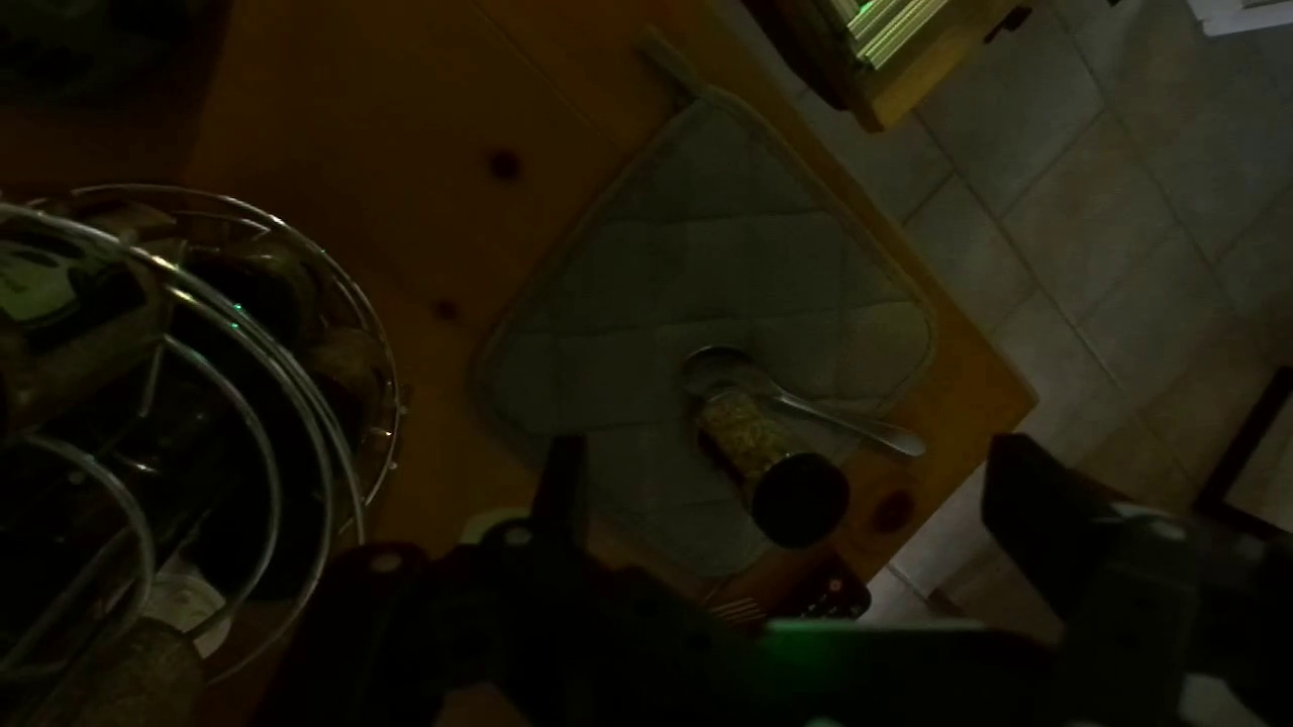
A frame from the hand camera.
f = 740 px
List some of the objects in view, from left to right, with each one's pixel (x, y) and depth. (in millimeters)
1. wire spice rack: [108, 592]; 212 mm
2. metal spoon: [707, 370]; 393 mm
3. gray quilted pot holder: [717, 232]; 380 mm
4. spice jar: [792, 492]; 335 mm

